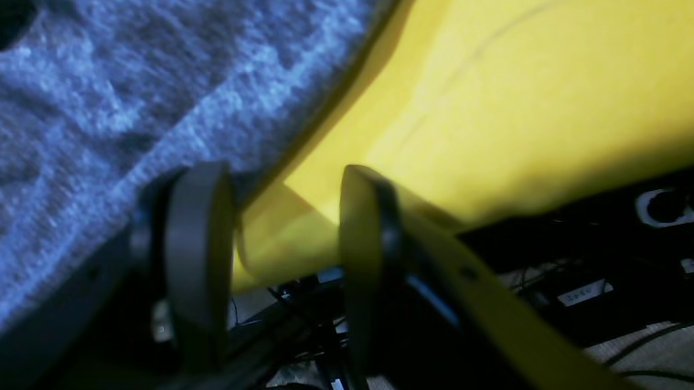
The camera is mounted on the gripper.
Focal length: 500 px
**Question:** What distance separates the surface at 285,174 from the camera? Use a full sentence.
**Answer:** The surface at 285,174 appears at a camera distance of 13.3 cm.

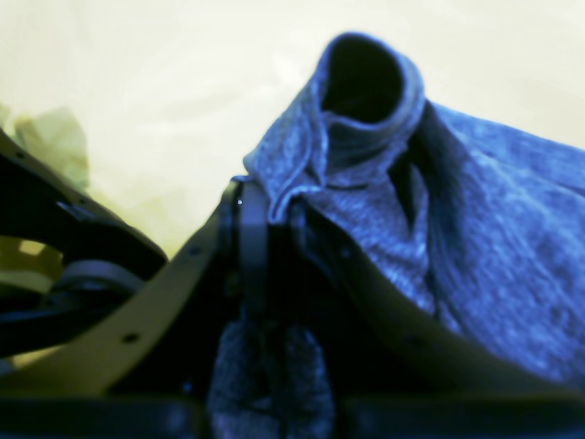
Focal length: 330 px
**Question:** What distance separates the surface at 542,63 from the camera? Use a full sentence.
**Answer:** The surface at 542,63 appears at a camera distance of 14.7 cm.

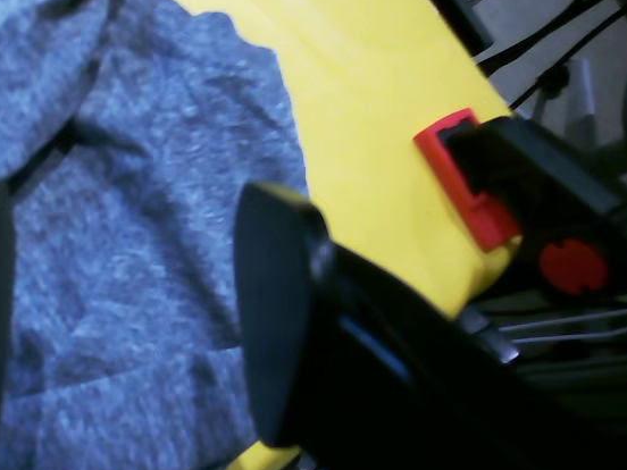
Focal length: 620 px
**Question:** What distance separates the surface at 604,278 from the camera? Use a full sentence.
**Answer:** The surface at 604,278 appears at a camera distance of 25.1 cm.

